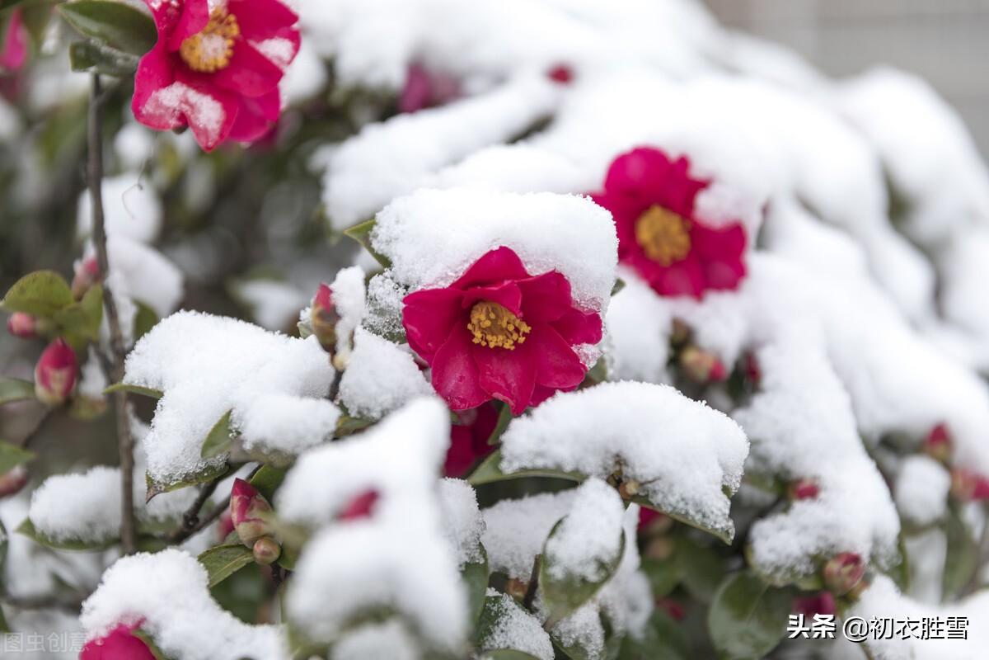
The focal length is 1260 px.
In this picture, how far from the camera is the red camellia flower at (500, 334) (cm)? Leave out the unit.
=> 39
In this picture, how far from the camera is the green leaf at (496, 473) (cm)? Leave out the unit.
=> 38
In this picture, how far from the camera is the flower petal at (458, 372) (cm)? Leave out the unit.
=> 39
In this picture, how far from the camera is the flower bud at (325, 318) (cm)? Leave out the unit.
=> 38
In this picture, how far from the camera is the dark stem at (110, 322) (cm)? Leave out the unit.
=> 46
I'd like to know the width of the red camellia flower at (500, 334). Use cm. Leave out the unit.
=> 6
